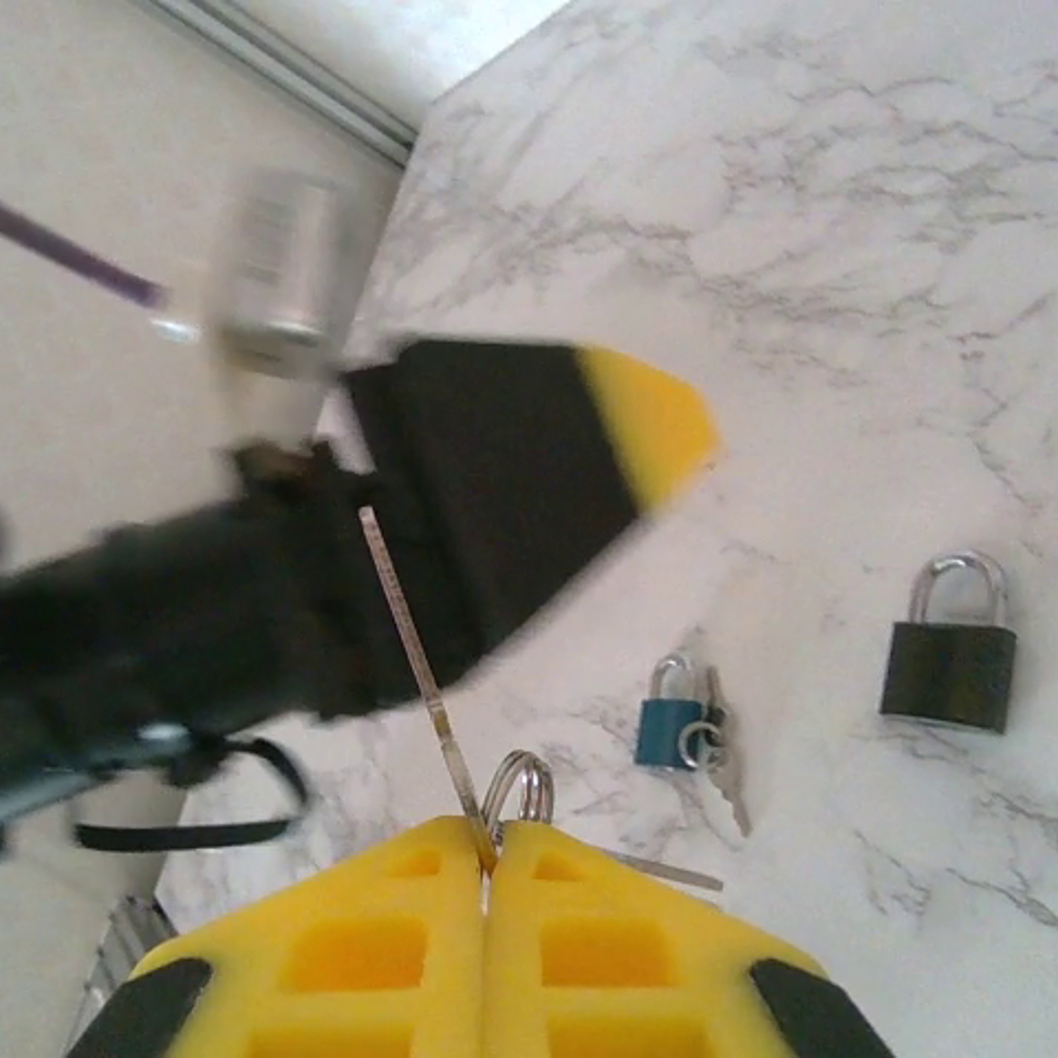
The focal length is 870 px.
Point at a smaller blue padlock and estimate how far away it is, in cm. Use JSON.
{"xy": [666, 715], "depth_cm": 31.0}
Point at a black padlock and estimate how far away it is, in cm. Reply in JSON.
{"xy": [951, 671], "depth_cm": 23.3}
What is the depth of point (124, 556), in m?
0.181
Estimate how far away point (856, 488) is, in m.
0.292
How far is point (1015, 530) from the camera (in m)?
0.245
